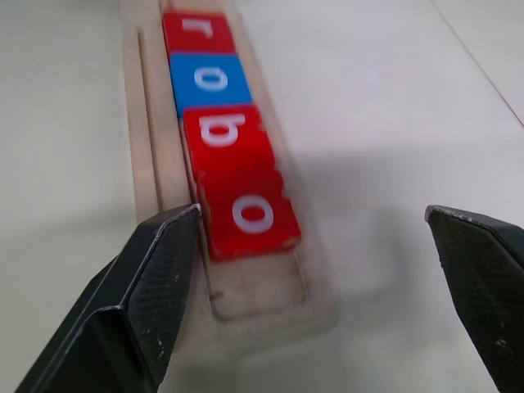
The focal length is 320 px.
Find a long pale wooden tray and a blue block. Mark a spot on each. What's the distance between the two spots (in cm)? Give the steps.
Long pale wooden tray: pixel (250, 302), depth: about 10.0 cm
Blue block: pixel (210, 70), depth: about 13.4 cm
Difference across the image: about 8.7 cm
Depth difference = 13.4 - 10.0 = 3.4 cm
Straight-line distance = sqrt(difference across the image^2 + depth difference^2) = sqrt(8.7^2 + 3.4^2) = 9.3 cm
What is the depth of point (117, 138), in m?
0.125
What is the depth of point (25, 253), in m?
0.097
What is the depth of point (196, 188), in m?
0.107
